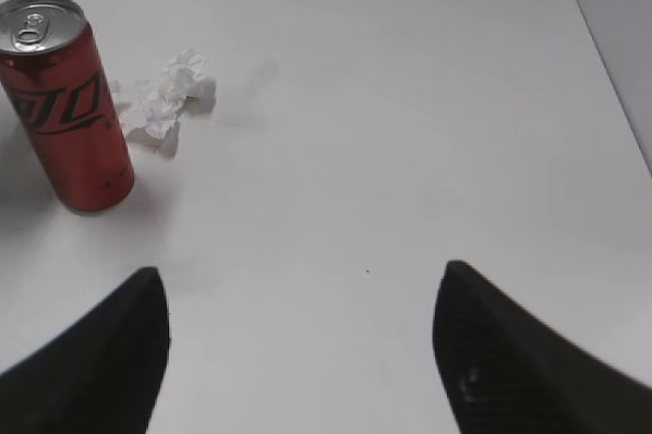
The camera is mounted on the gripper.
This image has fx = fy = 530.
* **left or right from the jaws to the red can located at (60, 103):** Left
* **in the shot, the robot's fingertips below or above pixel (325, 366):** Above
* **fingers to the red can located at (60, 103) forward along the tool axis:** 20.2 centimeters
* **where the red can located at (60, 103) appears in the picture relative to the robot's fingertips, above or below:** Above
